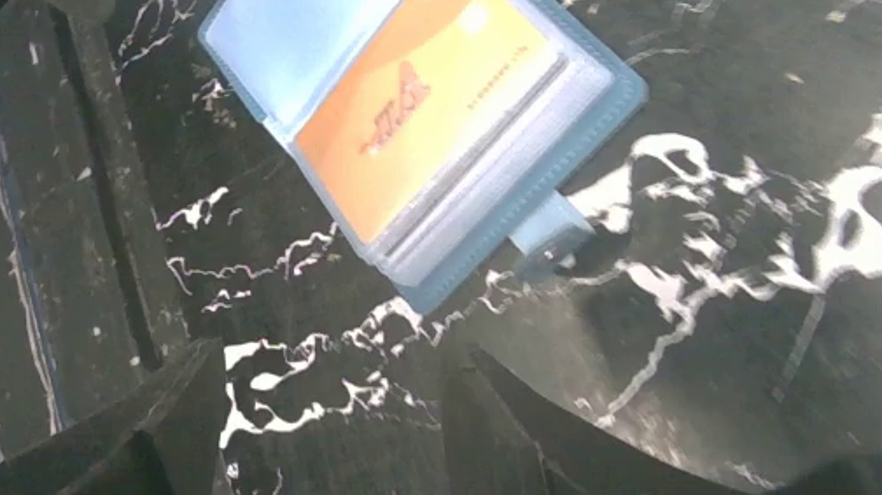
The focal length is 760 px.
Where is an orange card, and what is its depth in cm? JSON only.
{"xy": [455, 60], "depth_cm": 23.7}
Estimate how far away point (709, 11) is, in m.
0.21
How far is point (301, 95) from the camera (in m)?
0.28
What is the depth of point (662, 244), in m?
0.22
